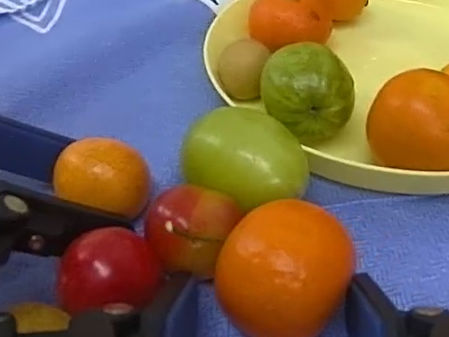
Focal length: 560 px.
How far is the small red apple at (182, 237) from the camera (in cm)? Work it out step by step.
Real size ≈ 2.7 cm
Edges: (166, 269), (208, 189)
Apparent size = √((208 − 166)² + (269 − 189)²) = 90 px
Distance = focal length × real size / apparent size = 560 × 2.7 / 90 = 16.8 cm
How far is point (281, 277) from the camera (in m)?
0.119
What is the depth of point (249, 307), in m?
0.121
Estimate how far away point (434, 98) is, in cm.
19.0
